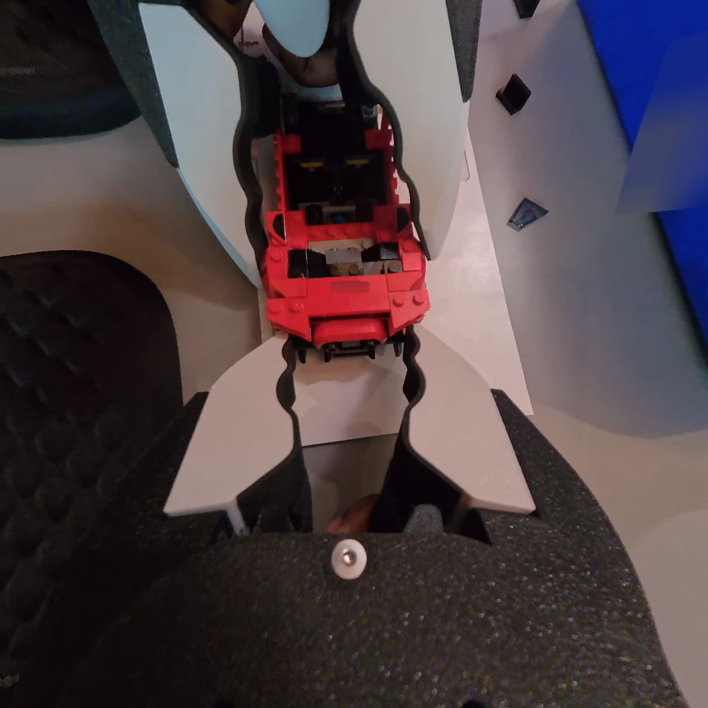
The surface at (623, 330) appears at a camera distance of 6.2 inches.
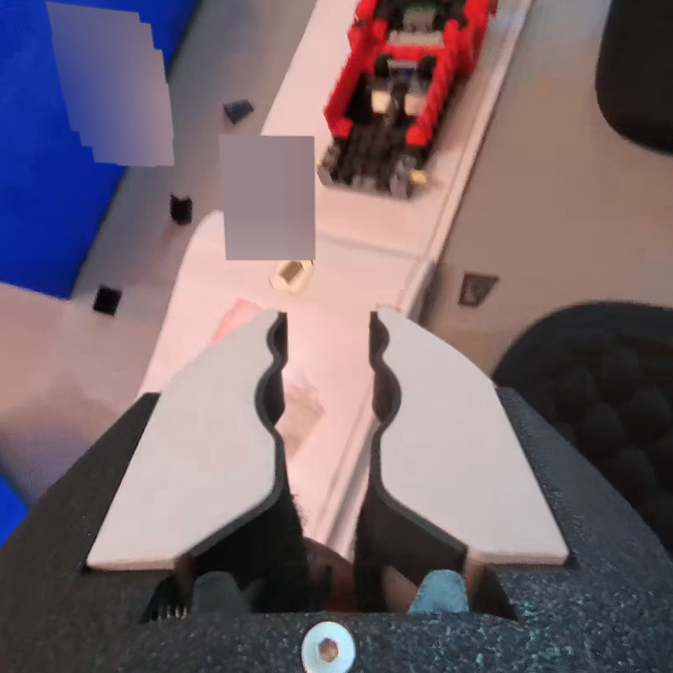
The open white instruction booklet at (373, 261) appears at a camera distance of 8.5 inches.
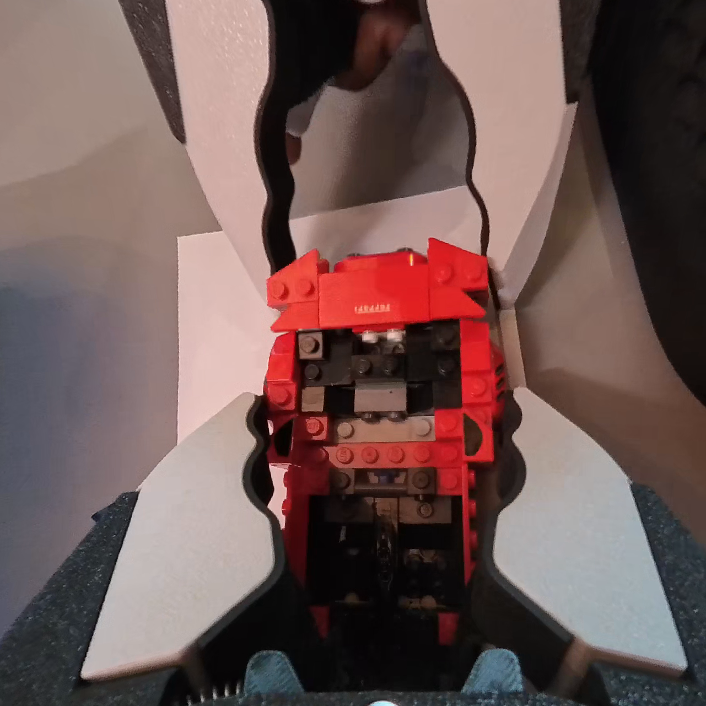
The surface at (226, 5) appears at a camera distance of 4.6 inches.
